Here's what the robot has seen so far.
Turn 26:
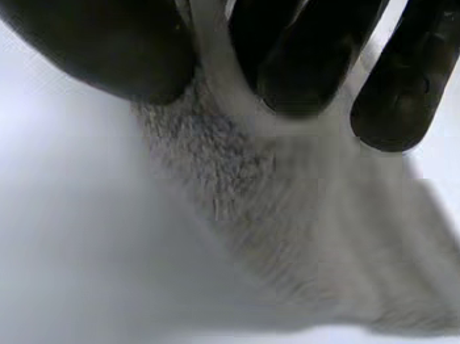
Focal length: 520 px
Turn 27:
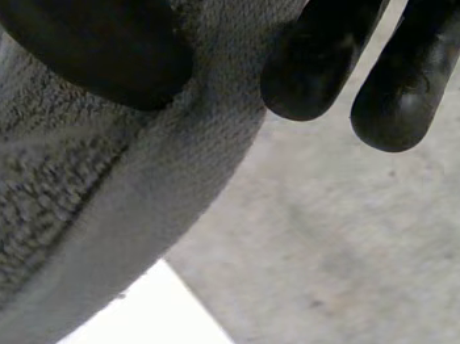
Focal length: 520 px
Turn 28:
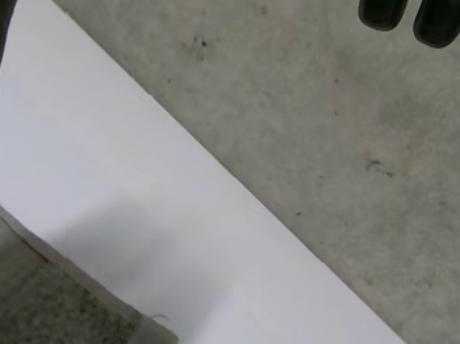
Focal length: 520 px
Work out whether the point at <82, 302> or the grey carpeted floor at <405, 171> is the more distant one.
The grey carpeted floor at <405, 171>.

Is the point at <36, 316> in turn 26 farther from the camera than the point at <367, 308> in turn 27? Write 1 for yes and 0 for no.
0

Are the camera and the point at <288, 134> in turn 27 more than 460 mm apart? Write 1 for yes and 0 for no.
1

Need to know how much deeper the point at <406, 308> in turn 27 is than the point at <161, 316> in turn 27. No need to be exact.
140 mm.

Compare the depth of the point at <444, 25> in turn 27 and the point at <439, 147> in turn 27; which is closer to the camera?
The point at <444, 25> in turn 27.

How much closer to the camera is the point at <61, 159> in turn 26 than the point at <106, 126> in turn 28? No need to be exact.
203 mm.

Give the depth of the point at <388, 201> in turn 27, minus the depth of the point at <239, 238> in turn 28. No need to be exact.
106 mm.

